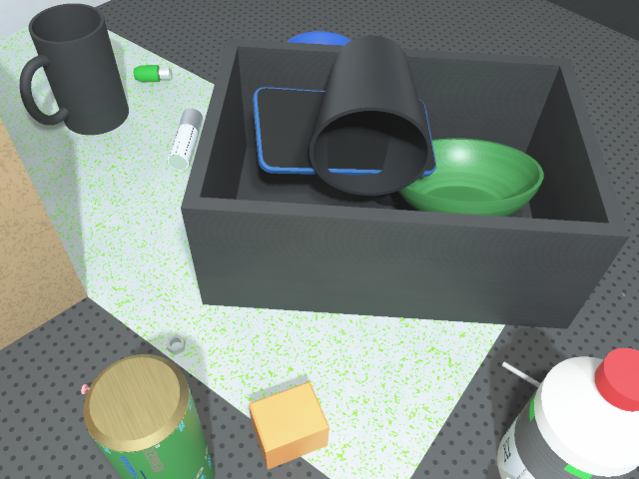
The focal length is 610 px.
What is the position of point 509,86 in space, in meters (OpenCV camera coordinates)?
(0.170, -0.137, 0.541)

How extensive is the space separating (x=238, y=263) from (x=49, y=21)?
1.078 ft

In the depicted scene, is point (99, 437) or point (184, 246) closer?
point (99, 437)

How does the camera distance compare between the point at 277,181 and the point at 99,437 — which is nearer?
the point at 99,437

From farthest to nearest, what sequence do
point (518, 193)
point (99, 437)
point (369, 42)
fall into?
point (518, 193)
point (369, 42)
point (99, 437)

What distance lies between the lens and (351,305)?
48.9 centimetres

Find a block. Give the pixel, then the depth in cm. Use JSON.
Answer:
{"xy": [289, 424], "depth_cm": 40.1}

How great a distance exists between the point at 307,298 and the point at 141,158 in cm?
24.5

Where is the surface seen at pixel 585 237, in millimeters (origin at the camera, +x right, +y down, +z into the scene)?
(178, -2, 405)

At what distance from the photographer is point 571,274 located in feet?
1.440

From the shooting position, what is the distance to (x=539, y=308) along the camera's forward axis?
476 mm

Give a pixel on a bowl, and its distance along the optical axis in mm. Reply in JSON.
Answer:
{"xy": [475, 179], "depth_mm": 545}

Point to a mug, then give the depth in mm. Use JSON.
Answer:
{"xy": [76, 70], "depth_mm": 566}

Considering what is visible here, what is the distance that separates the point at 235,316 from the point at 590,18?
2458 mm

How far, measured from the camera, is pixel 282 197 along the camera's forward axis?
0.575 meters

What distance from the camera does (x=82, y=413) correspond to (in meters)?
0.441

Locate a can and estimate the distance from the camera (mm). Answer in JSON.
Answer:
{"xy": [147, 420], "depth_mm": 301}

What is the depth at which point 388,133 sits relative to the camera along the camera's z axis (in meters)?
0.503

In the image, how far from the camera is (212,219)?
41.5cm

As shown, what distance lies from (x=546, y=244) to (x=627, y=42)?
48.5 cm

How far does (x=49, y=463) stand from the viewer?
418mm
